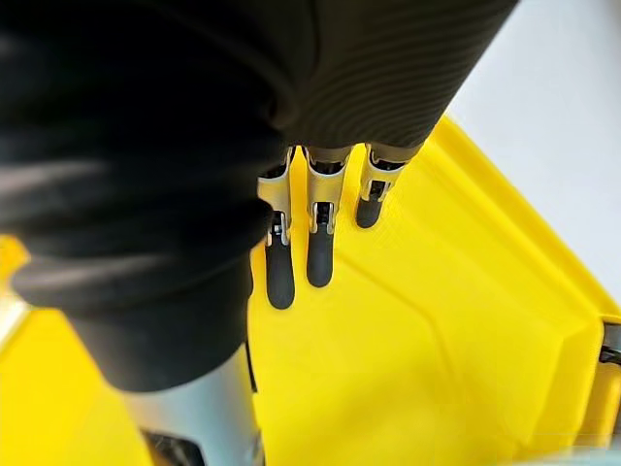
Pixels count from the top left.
How much distance lies between the point at [195, 22] and the point at [236, 322], point to point?
[A] 0.053 metres
[B] 0.079 metres
[A]
How much distance lies between the point at [432, 55] and the point at [373, 278], point to point?
[A] 0.081 metres
[B] 0.042 metres
[C] 0.022 metres
[D] 0.157 metres
[D]
How much distance lies between the point at [375, 309] and the point at [313, 280], point to point?
[A] 0.035 metres
[B] 0.054 metres
[B]
Distance from camera: which is greater, the point at [142, 419] or the point at [313, 280]?
[A] the point at [313, 280]
[B] the point at [142, 419]
[A]
The point at [236, 322] closer than the point at [195, 22]?
[A] No
[B] Yes
[A]
Depth of the point at [375, 309] from the viewer?
[A] 0.127 metres
[B] 0.052 metres
[C] 0.199 metres
[D] 0.081 metres
[C]
How far from the camera would you say the point at [432, 55] is?
[A] 0.055 metres
[B] 0.029 metres
[A]
Please verify whether the lens is less than 0.4 metres from the point at [373, 278].
[A] No
[B] Yes
[B]
